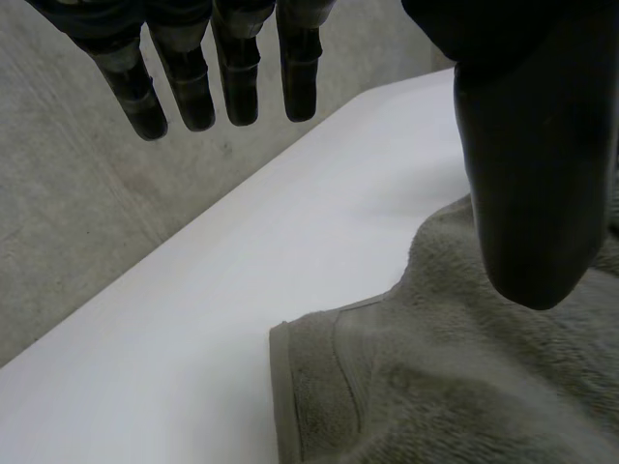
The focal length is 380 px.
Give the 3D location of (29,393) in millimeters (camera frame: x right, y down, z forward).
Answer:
(-331, 187, 443)

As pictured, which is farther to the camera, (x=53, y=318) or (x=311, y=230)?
(x=53, y=318)

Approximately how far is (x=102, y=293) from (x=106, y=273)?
35 mm

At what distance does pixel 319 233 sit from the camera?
44.5 centimetres

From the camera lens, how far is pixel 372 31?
1010mm

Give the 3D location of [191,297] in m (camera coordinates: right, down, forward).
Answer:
(-0.146, 0.076, 0.464)

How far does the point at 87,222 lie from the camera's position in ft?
1.952

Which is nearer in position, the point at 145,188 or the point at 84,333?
the point at 84,333

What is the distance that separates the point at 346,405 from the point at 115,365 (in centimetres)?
29.9

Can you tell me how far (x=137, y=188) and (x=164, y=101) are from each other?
0.527ft

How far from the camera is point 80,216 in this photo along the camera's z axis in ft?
1.926

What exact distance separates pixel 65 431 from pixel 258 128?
2.011 feet

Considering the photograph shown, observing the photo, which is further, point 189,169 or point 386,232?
point 189,169

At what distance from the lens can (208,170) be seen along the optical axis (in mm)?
726

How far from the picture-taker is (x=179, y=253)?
1.972 feet

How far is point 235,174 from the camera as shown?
765mm

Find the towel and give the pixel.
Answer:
(464, 388)

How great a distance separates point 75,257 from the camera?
0.587 m
